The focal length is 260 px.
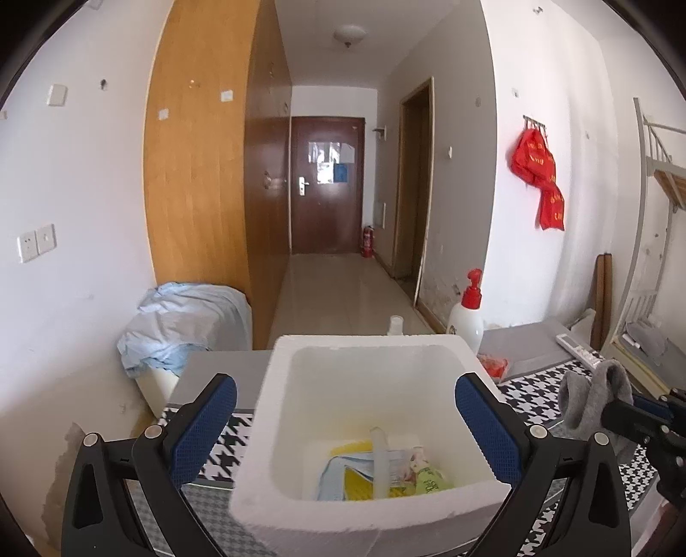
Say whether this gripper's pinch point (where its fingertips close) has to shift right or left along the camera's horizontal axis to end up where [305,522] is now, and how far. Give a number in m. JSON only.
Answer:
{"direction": "left", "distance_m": 0.019}

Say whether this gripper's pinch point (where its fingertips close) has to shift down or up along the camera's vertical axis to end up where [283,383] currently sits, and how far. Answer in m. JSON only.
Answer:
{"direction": "down", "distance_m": 0.028}

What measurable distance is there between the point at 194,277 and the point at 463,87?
2.028m

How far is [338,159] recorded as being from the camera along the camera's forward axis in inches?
132.44

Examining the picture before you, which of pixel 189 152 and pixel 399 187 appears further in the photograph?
pixel 399 187

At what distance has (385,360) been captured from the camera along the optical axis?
0.776ft

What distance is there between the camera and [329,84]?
111.73 inches

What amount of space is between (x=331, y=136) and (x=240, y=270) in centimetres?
288.3

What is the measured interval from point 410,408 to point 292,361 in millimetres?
137

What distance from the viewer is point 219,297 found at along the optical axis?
1.188 m

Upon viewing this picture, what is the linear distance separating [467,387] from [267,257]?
75.97 inches

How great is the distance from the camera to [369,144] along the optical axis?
330.9cm

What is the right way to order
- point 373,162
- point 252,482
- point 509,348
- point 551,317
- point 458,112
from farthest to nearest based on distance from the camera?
point 373,162 → point 551,317 → point 458,112 → point 509,348 → point 252,482

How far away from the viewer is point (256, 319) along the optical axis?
145.5 cm

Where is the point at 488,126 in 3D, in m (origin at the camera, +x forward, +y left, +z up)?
(1.073, -0.797, 0.952)

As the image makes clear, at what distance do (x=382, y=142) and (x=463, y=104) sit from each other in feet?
6.332

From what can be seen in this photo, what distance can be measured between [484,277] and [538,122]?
1.065 meters

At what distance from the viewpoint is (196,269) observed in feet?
4.123

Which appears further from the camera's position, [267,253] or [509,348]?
[267,253]

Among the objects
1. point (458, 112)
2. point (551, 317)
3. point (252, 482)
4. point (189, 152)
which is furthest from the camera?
point (551, 317)

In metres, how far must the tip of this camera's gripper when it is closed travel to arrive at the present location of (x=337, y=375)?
0.113

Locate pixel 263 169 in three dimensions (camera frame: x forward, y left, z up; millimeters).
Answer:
(1574, 553, 875)

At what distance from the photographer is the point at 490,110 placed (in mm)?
1015

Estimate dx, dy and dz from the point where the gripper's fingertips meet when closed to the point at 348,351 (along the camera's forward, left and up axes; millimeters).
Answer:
(101, -3, -13)

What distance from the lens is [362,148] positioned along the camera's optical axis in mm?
3330

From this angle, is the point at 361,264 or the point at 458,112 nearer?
the point at 458,112

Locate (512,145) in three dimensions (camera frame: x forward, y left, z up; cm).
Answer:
(105.3, -92.2, 83.8)
